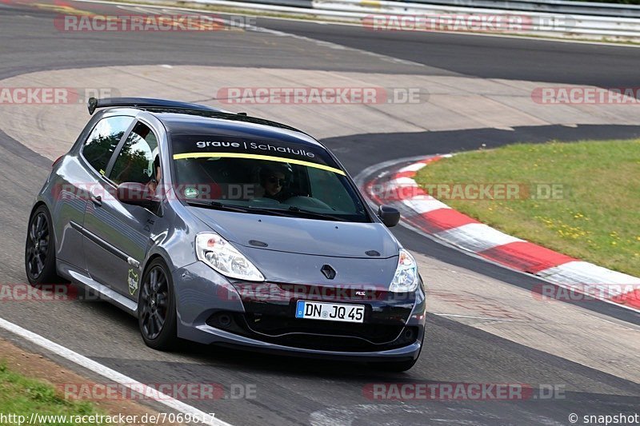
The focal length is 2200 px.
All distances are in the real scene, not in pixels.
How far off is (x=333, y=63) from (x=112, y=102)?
2992 centimetres

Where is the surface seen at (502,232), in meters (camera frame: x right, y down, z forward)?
(2.09, 0.23, 25.34)

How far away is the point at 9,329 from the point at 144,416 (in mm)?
3219

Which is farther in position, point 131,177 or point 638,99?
point 638,99

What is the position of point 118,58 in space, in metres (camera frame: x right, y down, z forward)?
(-3.93, -3.00, 42.87)

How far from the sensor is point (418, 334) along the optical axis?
46.4ft

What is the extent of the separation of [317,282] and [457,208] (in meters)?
14.1

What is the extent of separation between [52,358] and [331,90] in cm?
2944

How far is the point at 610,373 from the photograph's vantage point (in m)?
15.9

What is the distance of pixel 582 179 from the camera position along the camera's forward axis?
30.7 metres

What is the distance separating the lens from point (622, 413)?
13.6m

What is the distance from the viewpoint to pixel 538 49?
186ft

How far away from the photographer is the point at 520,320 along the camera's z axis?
1859cm

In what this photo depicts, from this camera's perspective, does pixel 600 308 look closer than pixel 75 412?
No

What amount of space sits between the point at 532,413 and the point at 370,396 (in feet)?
3.17

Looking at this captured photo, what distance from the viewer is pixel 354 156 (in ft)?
109

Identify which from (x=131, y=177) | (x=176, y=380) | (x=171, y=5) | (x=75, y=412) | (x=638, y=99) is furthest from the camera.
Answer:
(x=171, y=5)

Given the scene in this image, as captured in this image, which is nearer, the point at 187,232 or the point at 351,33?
the point at 187,232

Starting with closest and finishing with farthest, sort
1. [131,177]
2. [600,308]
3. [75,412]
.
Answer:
[75,412], [131,177], [600,308]

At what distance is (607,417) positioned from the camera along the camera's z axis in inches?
525

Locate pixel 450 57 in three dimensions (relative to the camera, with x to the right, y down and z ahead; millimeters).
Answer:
(3067, -3681, 52000)

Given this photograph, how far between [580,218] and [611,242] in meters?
2.01

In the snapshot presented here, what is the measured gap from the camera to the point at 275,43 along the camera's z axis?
5062 centimetres
